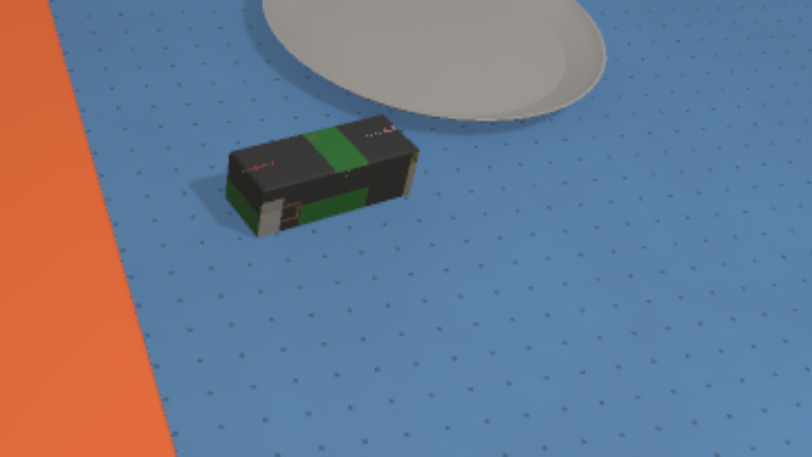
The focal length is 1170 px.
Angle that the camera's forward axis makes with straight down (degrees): 51
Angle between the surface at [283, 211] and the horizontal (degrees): 90
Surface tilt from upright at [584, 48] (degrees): 60
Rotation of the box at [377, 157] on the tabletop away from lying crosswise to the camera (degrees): 35
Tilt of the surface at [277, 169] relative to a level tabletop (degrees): 0
